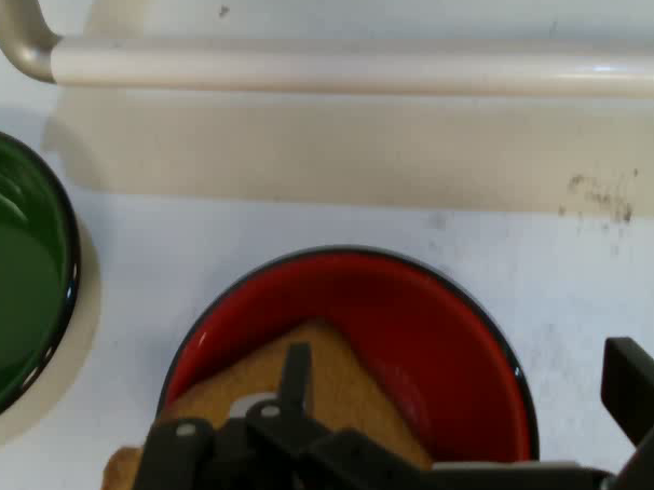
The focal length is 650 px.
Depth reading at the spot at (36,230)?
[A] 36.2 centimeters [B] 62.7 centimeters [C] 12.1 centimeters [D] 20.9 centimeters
A
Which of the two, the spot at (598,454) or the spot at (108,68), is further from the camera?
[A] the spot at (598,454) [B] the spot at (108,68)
A
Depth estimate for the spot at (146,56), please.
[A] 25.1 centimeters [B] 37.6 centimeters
A
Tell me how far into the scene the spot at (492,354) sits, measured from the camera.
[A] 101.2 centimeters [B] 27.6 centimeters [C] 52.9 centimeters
B
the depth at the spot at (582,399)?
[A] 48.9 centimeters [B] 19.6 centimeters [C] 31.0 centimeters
C
